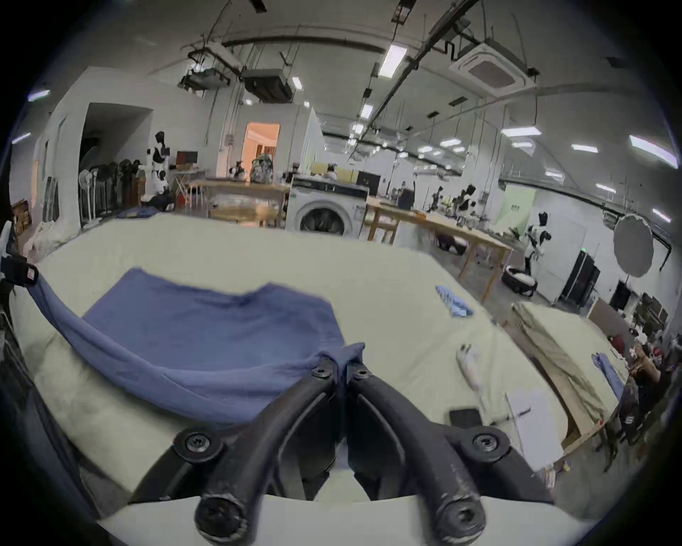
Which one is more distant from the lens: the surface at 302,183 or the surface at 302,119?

surface at 302,119

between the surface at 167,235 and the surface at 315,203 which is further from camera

surface at 315,203

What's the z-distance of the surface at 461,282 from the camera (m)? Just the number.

2.59

